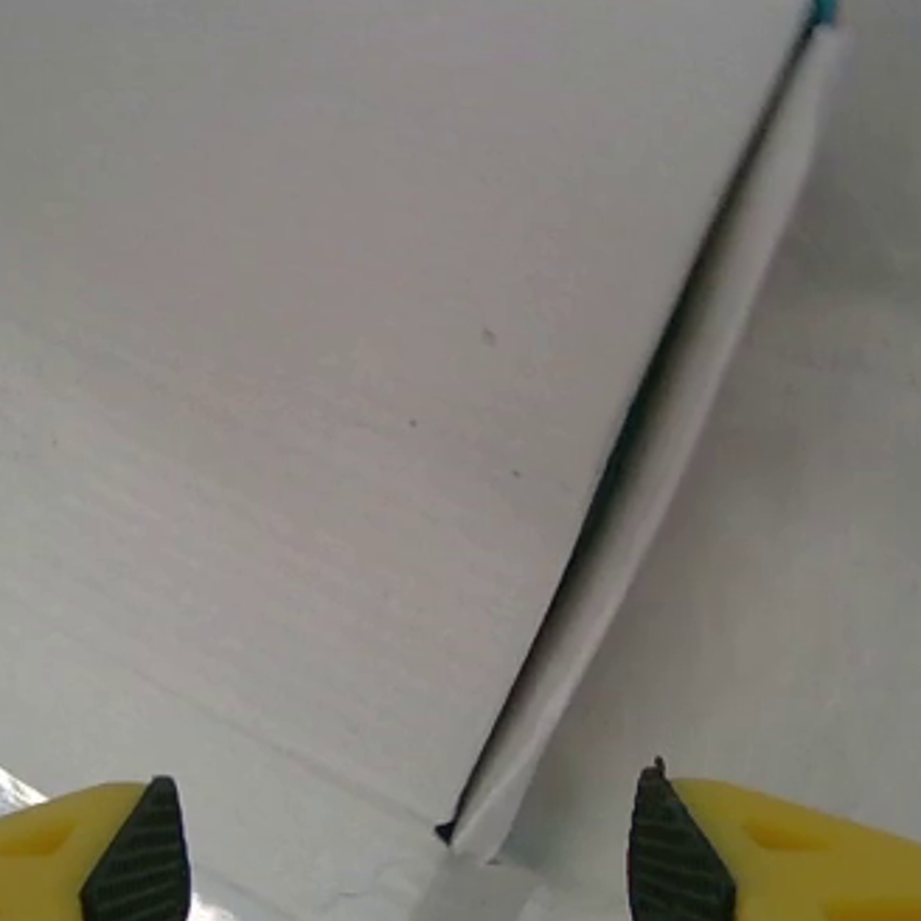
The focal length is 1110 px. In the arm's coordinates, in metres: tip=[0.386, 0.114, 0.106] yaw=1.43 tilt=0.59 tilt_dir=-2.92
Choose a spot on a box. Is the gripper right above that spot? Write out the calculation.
Box: at (203, 279)
Going straight down, the gripper lands at: (514, 710)
Error right in the image ≈ -0.047 m
Error up in the image ≈ 0.066 m
Image right, in the arm's axes = (cos(yaw), sin(yaw)) = (cos(1.43), sin(1.43)) = (0.140, 0.990)
Image up, in the arm's axes = (-sin(yaw), cos(yaw)) = (-0.990, 0.140)
Move = error right · image right + error up · image up = -0.047 · (0.140, 0.990) + 0.066 · (-0.990, 0.140) = (-0.072, -0.037) m
New position = tip + move = (0.386, 0.114) + (-0.072, -0.037) = (0.314, 0.077) m
Length of the move = √((-0.072)² + (-0.037)²) = 0.081 m
Lined up (within 0.02 m)? 0.081 ≥ 0.02, so no
